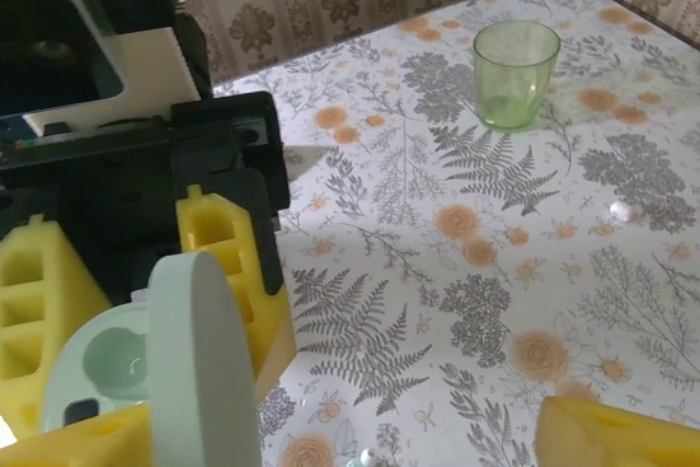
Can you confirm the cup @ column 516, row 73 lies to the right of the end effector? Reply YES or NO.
YES
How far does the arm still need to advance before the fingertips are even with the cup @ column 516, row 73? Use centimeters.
41.8
